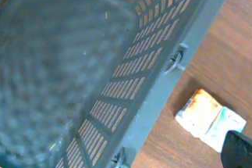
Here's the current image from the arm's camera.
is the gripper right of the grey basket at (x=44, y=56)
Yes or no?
Yes.
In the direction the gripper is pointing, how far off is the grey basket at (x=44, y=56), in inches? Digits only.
14
